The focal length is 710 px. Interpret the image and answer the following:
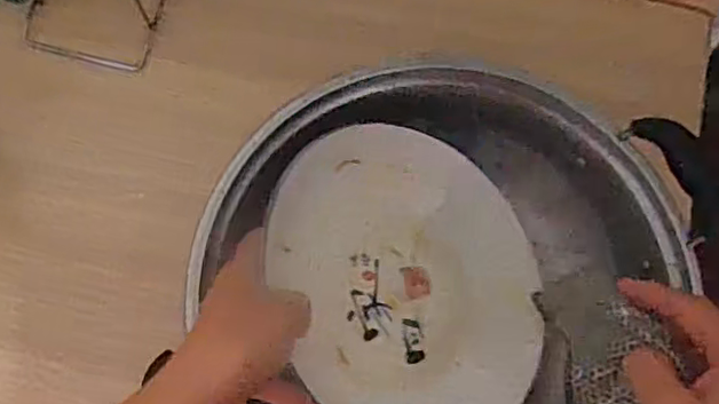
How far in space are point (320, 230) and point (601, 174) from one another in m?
0.168

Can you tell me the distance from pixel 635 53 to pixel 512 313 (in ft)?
0.871

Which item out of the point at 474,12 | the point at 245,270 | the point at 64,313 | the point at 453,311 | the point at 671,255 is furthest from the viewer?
the point at 474,12

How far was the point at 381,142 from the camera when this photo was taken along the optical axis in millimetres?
443

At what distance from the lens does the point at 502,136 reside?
448 millimetres

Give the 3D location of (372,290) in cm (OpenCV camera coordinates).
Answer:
(0.8, 5.3, 42.2)

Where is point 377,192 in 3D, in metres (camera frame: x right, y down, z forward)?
(0.011, -0.006, 0.438)

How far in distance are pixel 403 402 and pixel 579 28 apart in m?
0.355

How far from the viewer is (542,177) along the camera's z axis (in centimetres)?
44.3

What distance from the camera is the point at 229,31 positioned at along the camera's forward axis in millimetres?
562

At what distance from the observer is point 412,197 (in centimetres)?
44.8

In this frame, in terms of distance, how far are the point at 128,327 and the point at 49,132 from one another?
0.165 meters

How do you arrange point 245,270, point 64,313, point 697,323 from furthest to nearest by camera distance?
1. point 64,313
2. point 245,270
3. point 697,323

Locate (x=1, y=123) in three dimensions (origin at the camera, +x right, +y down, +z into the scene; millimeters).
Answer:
(-280, -62, 537)

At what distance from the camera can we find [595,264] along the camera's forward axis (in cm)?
43.0

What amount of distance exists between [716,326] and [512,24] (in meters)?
0.356

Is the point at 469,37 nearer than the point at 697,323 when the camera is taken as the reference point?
No

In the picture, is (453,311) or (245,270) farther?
(453,311)

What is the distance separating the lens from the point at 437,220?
44.9 centimetres

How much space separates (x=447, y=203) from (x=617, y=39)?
24.0 cm

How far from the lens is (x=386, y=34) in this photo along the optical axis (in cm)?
61.3

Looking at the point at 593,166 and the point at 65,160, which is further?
the point at 65,160

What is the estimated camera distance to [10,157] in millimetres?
529
